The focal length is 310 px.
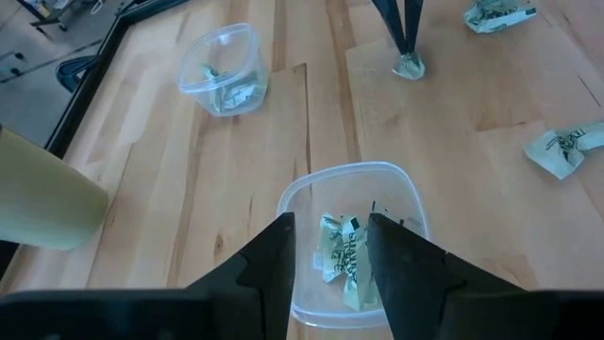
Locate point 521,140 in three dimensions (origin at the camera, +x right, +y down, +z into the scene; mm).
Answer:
(153, -23, 214)

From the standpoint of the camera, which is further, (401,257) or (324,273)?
(324,273)

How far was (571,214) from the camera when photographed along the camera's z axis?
0.593 feet

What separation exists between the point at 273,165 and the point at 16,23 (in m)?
4.987

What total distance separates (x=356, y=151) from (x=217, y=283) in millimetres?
212

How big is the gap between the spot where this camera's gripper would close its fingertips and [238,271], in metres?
0.051

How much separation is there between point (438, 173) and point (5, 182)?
1.126ft

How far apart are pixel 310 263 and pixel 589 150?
7.78 inches

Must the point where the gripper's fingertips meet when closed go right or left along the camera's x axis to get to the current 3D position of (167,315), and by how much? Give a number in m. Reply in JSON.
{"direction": "left", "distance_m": 0.026}

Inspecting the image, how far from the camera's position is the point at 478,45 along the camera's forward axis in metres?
0.270

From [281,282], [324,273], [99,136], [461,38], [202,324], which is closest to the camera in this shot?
[202,324]

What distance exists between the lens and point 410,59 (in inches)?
10.84

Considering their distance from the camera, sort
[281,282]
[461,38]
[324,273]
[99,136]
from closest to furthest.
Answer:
1. [281,282]
2. [324,273]
3. [461,38]
4. [99,136]

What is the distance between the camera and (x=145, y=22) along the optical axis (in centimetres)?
56.8

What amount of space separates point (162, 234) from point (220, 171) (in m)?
0.080

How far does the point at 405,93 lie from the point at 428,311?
240 mm

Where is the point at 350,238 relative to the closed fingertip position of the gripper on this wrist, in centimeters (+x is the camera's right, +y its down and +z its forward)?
(2.0, 2.4, 9.1)

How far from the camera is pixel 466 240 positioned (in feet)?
0.636

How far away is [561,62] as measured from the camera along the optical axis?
233mm

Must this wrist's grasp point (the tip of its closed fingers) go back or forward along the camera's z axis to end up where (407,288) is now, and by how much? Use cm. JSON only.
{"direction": "back", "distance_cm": 3.5}

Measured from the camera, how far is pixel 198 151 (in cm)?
32.9

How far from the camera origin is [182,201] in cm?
29.9

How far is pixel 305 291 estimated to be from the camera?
0.213 m

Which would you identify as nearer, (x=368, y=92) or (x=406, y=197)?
(x=406, y=197)

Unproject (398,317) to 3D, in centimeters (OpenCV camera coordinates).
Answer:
(2.5, 3.8, 7.9)

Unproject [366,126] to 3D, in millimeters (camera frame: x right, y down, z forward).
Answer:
(54, -41, 268)
